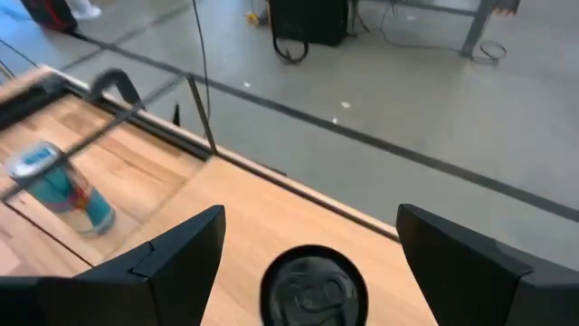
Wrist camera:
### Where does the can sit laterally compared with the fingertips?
left 10.6 in

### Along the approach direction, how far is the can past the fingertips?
8.1 in

